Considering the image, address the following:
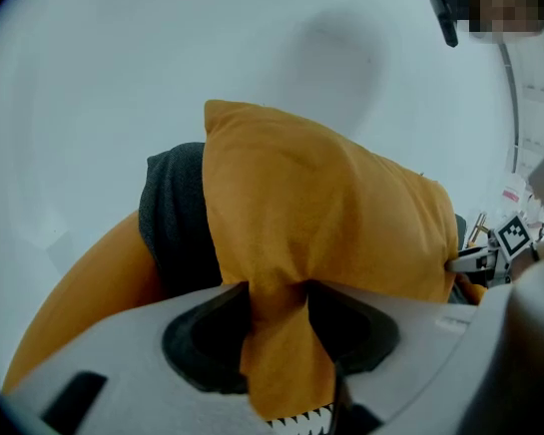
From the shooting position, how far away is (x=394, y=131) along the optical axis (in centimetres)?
26.8

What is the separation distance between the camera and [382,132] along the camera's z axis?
266mm

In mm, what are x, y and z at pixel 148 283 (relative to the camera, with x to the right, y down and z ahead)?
(-151, 83, 148)

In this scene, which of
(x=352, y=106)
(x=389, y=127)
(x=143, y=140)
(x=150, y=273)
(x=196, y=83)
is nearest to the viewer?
(x=150, y=273)

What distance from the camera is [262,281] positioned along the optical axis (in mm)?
89

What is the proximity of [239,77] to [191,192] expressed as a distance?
204 mm

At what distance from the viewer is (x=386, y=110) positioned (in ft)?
0.797

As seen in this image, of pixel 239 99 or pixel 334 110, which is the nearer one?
pixel 239 99

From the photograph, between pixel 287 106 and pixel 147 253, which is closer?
pixel 147 253

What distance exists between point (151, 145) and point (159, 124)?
40mm

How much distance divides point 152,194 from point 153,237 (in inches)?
2.37

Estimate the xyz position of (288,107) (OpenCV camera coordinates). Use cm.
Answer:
(2.9, -19.2, 22.4)

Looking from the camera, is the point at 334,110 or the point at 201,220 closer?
the point at 201,220

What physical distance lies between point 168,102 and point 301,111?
0.768 ft

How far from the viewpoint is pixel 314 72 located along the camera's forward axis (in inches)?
7.78

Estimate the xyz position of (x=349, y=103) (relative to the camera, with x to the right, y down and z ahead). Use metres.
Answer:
(0.154, -0.226, 0.231)

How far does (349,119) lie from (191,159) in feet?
0.988

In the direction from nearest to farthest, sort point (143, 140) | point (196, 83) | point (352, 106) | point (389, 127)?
point (196, 83) → point (143, 140) → point (352, 106) → point (389, 127)

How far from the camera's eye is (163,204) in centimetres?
18.3

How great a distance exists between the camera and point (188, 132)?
214 millimetres

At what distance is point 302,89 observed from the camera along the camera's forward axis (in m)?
0.211

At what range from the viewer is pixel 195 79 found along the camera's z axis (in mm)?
176

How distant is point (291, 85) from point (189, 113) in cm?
18.3
